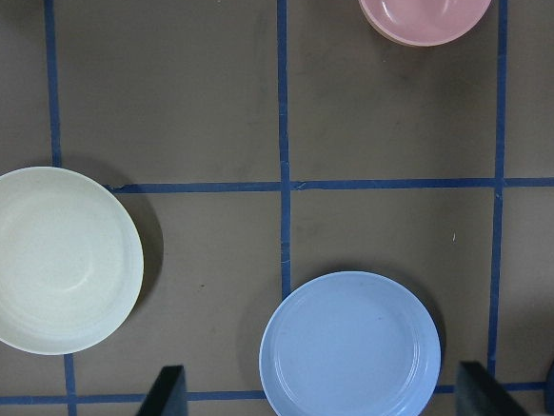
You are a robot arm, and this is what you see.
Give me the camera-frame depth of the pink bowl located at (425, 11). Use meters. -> It's roughly 0.467 meters from the lens.
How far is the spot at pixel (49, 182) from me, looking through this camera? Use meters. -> Its depth is about 0.469 meters.
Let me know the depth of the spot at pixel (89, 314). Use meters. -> 0.493 meters.
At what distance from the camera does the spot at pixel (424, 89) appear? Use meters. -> 0.484 meters.
